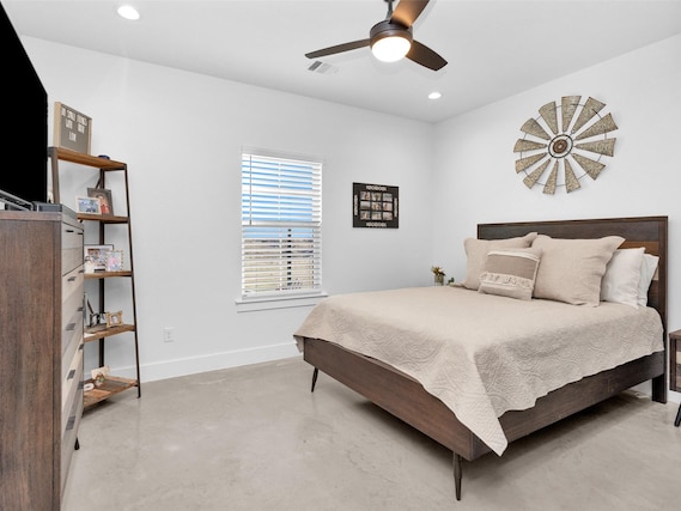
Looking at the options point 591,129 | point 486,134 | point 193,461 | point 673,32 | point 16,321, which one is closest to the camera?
point 16,321

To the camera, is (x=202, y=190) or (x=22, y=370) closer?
(x=22, y=370)

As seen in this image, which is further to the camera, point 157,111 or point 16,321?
point 157,111

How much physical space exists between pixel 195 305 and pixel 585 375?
2966 mm

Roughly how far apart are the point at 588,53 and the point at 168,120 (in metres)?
3.48

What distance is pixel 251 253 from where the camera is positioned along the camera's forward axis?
3713 millimetres

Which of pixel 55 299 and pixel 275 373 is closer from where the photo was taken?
pixel 55 299

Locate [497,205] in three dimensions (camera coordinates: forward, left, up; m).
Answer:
(4.15, -1.68, 0.54)

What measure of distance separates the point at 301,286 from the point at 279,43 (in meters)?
2.24

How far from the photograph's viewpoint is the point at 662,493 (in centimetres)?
180

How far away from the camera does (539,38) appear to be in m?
2.86

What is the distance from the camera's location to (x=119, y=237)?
3.11m

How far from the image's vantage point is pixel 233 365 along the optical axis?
3.60m

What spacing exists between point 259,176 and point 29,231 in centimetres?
277

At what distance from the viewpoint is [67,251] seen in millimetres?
1402

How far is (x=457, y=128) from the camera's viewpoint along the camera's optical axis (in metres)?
4.59

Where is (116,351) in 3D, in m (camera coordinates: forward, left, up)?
(3.12, 1.84, -0.79)

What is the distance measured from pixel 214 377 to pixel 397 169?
3044 millimetres

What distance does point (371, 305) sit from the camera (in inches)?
103

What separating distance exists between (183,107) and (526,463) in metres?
3.60

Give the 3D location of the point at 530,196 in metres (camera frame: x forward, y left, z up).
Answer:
(3.84, -1.88, 0.58)

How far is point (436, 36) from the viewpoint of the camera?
9.12 feet

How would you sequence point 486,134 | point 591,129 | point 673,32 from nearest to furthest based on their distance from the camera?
point 673,32
point 591,129
point 486,134
